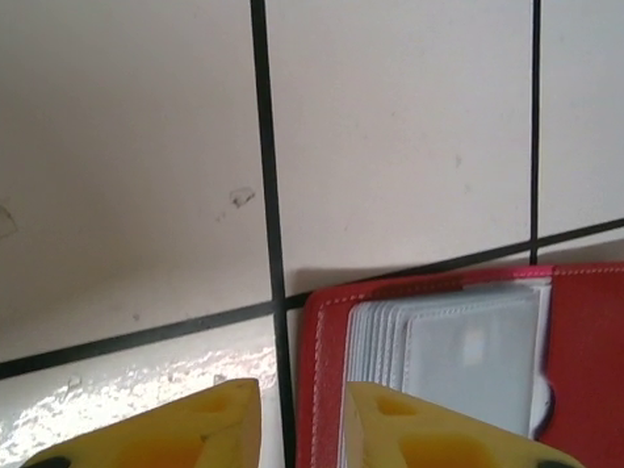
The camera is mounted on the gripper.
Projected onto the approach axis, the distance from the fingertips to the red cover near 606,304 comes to 91 millimeters.
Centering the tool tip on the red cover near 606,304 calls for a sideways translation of 115 millimeters right.
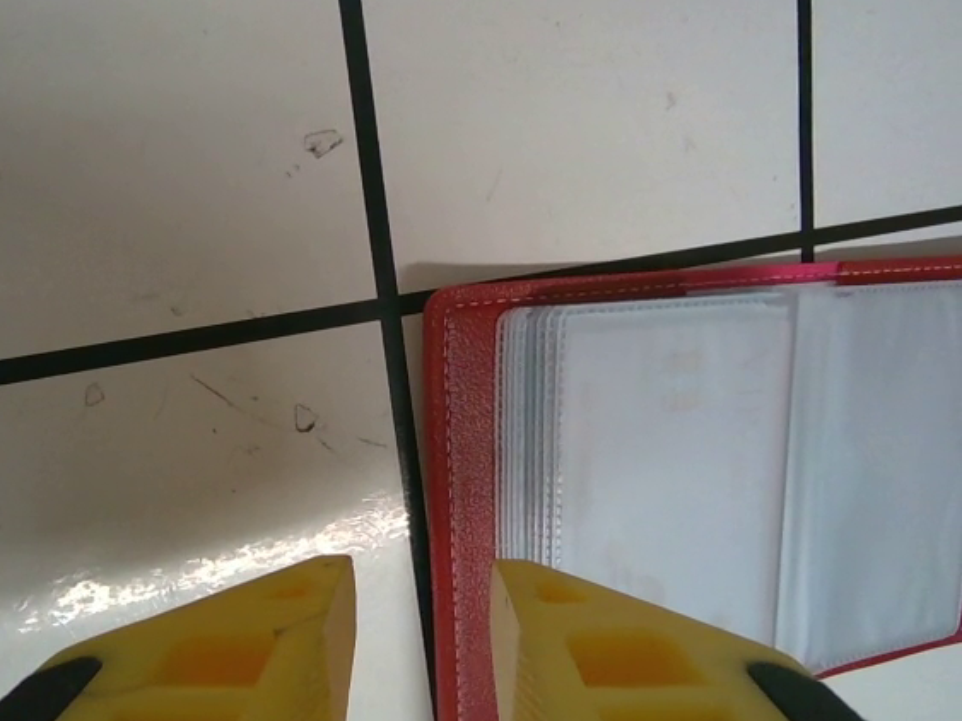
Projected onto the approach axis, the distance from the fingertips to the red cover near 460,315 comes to 41 millimeters.
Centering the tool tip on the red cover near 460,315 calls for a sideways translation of 7 millimeters right.
